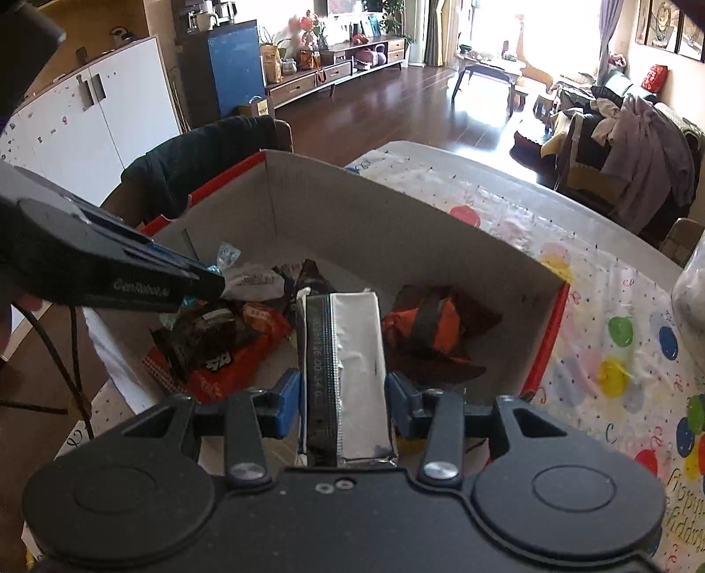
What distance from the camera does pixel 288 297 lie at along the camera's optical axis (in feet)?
0.88

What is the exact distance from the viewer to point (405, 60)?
3.32 metres

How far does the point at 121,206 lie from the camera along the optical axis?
0.41 metres

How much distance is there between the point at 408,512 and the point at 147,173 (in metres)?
0.54

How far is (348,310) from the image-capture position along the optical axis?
6.23 inches

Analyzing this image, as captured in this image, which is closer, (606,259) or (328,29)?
(606,259)

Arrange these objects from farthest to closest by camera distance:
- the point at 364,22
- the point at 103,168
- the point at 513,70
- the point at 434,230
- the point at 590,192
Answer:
the point at 364,22 > the point at 513,70 > the point at 590,192 > the point at 103,168 > the point at 434,230

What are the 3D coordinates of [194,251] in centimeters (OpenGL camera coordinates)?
(-13.2, 4.4, -26.6)

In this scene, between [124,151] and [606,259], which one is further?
[124,151]

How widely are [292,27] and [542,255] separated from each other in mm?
2987

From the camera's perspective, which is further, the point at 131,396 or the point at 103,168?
the point at 103,168

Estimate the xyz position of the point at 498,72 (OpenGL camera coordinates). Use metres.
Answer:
(1.434, 2.138, -2.280)

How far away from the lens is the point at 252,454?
6.2 cm

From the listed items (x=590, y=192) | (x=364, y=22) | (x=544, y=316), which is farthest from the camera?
(x=364, y=22)

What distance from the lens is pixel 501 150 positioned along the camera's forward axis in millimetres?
2043

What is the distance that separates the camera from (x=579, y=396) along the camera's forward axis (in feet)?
0.75

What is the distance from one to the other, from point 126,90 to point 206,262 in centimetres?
162.1

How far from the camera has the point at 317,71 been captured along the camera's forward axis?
7.227 feet

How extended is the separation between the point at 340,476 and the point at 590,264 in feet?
1.36

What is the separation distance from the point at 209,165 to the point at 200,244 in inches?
12.06

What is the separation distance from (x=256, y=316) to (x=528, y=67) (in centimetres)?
438.6

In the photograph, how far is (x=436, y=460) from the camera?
2.39 inches

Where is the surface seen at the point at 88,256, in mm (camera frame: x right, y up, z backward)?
(-75, 13, -74)
